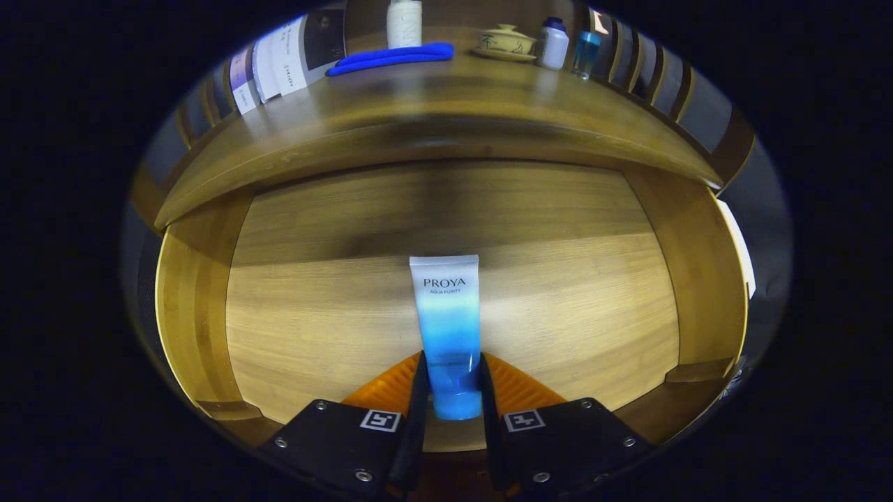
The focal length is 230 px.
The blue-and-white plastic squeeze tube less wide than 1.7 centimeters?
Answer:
no
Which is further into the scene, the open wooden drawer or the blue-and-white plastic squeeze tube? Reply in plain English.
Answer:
Looks like the open wooden drawer.
